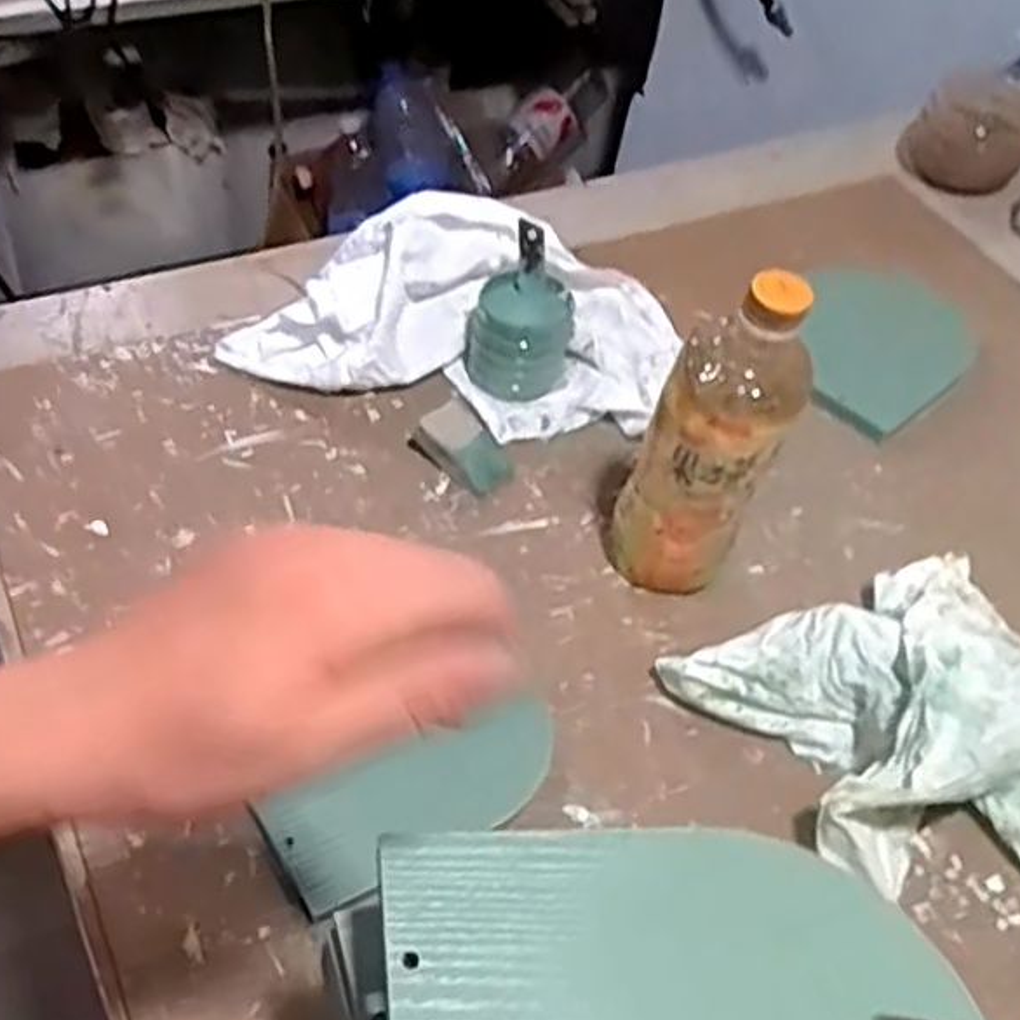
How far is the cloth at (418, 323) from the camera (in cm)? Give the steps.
Edge pixels: (240, 326), (644, 433)
True size ≈ 29.2 cm
Size in the image = √((644 − 240)² + (433 − 326)²) = 418 px
Focal length ≈ 1050 px
Distance from the camera = focal length × true size ÷ size in the image = 1050 × 29.2 ÷ 418 = 73.3 cm
